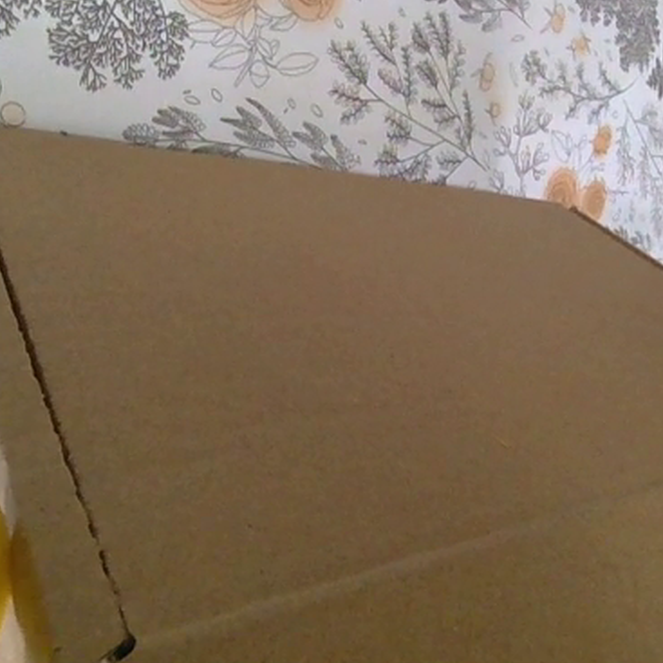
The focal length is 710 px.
**Question:** how much further forward from the jaw tips to the paper box near (364, 362)
**Answer:** 58 millimeters

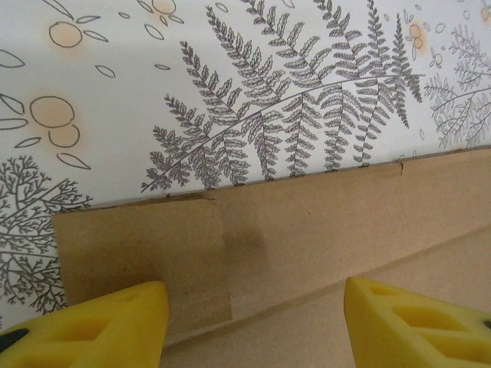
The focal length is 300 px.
**Question:** how much further forward from the jaw tips to the fern-printed cloth near (229, 76)
**Answer:** 52 millimeters

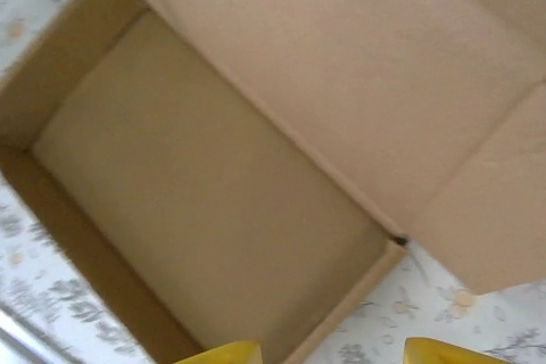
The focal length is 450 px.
**Question:** how much further forward from the jaw tips to the paper box near (200, 204)
**Answer:** 225 millimeters

